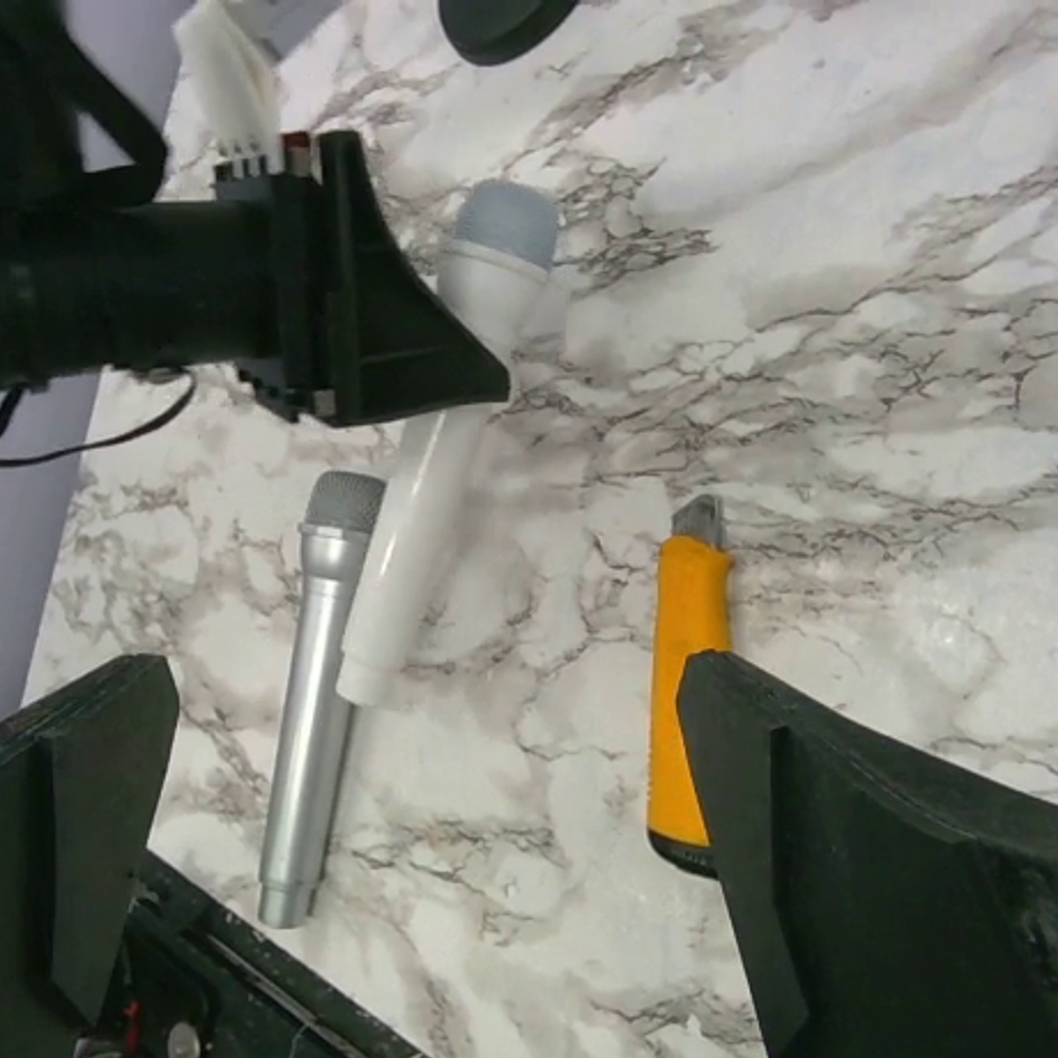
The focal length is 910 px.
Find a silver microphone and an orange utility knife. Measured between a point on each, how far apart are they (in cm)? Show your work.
Silver microphone: pixel (346, 500), depth ≈ 45.1 cm
Orange utility knife: pixel (693, 622), depth ≈ 33.9 cm
Difference in the image plane ≈ 15.4 cm
Depth difference = 45.1 - 33.9 = 11.2 cm
Straight-line distance = √(difference in the image plane² + depth difference²) = √(15.4² + 11.2²) = 19.0 cm
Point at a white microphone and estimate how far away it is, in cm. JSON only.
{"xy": [504, 242], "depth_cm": 34.7}
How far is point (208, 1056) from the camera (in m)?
0.507
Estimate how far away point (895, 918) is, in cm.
7.7
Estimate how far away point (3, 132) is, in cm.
24.7
